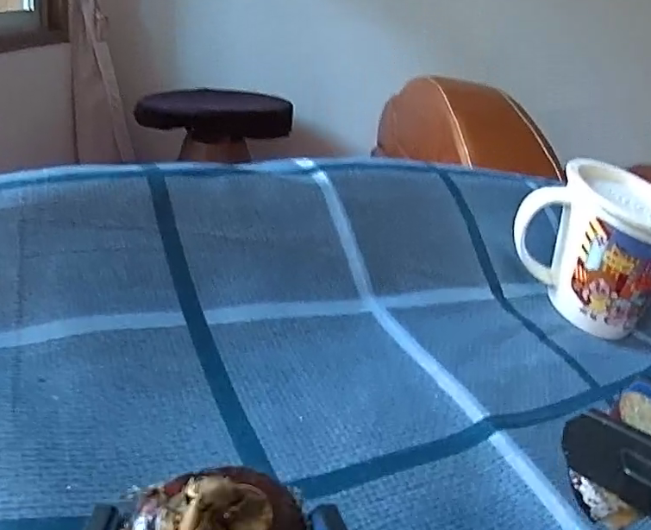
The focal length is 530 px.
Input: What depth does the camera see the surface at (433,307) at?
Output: It's 31.3 cm away.
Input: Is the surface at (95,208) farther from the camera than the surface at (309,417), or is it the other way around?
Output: The surface at (95,208) is deeper.
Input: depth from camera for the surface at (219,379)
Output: It's 22.2 cm away.
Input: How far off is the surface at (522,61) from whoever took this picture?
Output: Roughly 218.9 cm.
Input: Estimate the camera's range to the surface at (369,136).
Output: 239.1 cm from the camera.
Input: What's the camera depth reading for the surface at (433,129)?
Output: The camera is 138.3 cm from the surface at (433,129).
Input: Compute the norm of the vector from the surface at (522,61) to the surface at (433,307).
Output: Approximately 228.5 cm.
